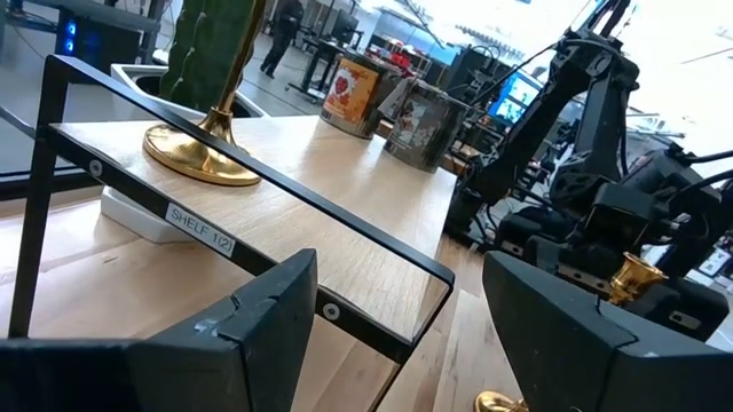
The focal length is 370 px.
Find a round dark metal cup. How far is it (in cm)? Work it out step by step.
Position in the image: (364, 78)
Endpoints: (331, 85), (381, 103)
Size in the image = √((381 − 331)² + (103 − 85)²) = 53 px
Physical size ≈ 6.5 cm
Depth = focal length × physical size / size in the image = 370 × 6.5 / 53 = 45.4 cm
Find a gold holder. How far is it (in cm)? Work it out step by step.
Position in the image: (637, 275)
Endpoints: (628, 301), (647, 263)
Size in the image = √((647 − 628)² + (301 − 263)²) = 42 px
Physical size ≈ 3.6 cm
Depth = focal length × physical size / size in the image = 370 × 3.6 / 42 = 31.7 cm
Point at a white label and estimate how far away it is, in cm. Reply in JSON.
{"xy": [181, 219], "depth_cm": 16.8}
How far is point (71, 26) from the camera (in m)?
2.456
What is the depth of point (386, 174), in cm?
36.8
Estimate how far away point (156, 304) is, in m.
0.297
